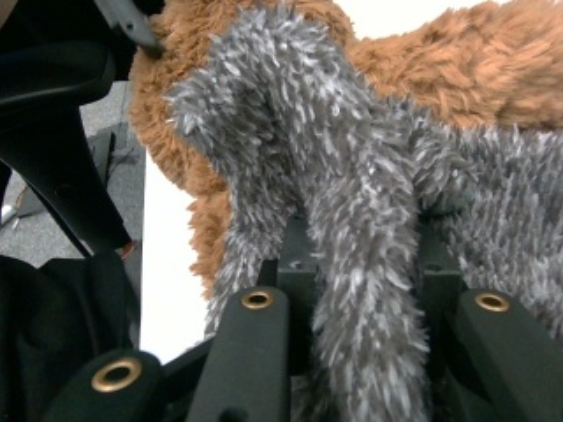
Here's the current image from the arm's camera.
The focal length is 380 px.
I'd like the distance from the camera to the cloth near (x=365, y=264). Answer in cm. Leave out the unit.
7.0
What distance separates the bear near (x=470, y=60) from the camera in cm? Leave out the unit.
11.6
Compute the depth of the surface at (x=511, y=312) in camera coordinates. Answer in cm. Leave out the unit.
6.4
Checking: how far is the surface at (x=280, y=136) from my camera right now in cm? Leave out the unit.
9.2
Hey, which is nearer the camera, the surface at (x=284, y=282) or the surface at (x=78, y=178)?
surface at (x=284, y=282)
